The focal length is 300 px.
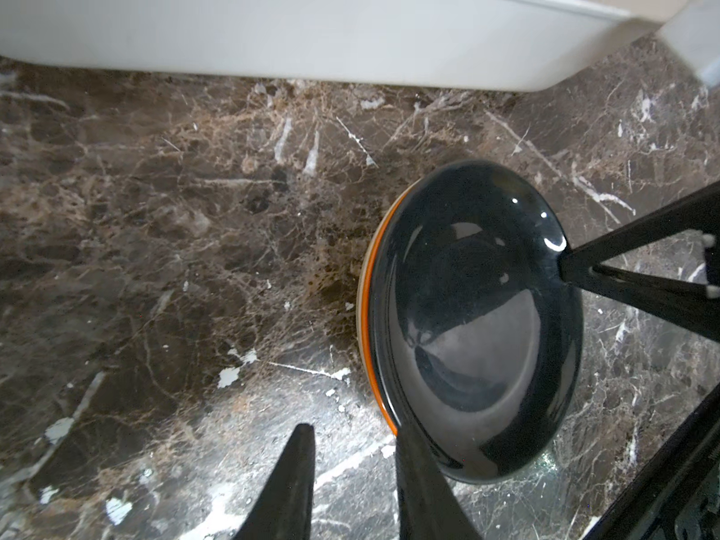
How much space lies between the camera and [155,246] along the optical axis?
13.3cm

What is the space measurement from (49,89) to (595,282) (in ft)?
0.911

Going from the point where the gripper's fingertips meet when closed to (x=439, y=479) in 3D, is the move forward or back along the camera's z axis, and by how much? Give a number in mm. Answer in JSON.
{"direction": "back", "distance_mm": 24}

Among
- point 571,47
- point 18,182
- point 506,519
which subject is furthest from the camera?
point 506,519

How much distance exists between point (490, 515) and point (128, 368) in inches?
8.76

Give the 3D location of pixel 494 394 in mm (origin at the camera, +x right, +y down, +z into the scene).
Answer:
(78, 68, 177)

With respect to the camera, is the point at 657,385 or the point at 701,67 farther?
the point at 657,385

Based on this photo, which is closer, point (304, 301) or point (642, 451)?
point (304, 301)

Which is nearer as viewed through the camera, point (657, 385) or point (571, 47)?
point (571, 47)

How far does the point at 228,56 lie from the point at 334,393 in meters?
0.154

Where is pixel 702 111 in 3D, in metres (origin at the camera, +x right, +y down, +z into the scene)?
(0.351, -0.152, 0.319)

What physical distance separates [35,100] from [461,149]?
0.702ft

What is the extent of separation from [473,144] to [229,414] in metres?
0.207

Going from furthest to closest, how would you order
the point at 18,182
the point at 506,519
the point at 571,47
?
the point at 506,519 > the point at 571,47 > the point at 18,182

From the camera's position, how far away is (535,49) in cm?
15.5

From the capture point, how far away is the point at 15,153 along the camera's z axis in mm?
116

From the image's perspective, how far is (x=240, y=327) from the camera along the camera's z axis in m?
0.144

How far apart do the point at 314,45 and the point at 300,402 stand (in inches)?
6.04

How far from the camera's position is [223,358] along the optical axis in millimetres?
141

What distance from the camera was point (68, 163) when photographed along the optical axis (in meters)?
0.122

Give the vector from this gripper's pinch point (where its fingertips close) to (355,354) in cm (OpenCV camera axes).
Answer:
(0.0, -0.8, 7.2)

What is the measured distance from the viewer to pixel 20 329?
0.115 meters

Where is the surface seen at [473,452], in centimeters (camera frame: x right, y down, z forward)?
(5.9, 8.9, 15.9)

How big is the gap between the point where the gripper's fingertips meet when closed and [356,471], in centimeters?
8.6

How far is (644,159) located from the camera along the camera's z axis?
0.277 meters

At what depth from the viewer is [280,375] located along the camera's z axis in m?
0.150

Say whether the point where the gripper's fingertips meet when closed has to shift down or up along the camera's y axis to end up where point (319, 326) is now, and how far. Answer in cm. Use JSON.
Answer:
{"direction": "up", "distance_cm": 2.3}
